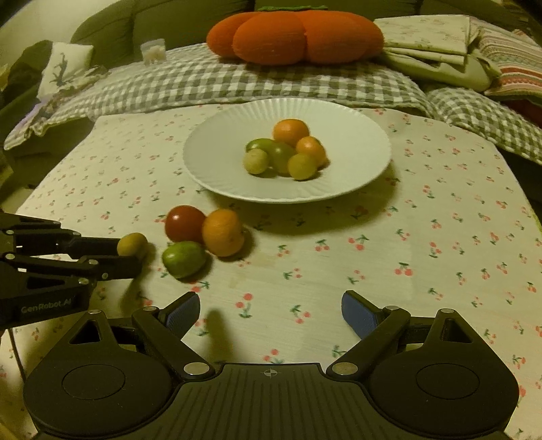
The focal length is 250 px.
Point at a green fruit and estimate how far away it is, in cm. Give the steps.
Pixel: (183, 259)
Opposite edges: (176, 242), (192, 274)
Size in pixels = sqrt((192 - 176)**2 + (274 - 242)**2) = 36 px
Physical size ~ 2.6 cm
Distance = focal length * physical size / size in pixels = 250 * 2.6 / 36 = 18.1 cm
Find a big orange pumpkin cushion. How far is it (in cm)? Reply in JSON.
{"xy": [277, 37], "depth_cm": 31.3}
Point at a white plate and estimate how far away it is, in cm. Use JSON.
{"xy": [358, 147], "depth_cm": 24.4}
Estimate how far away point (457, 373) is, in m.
0.045
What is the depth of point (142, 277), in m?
0.188
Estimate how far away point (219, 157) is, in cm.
24.9
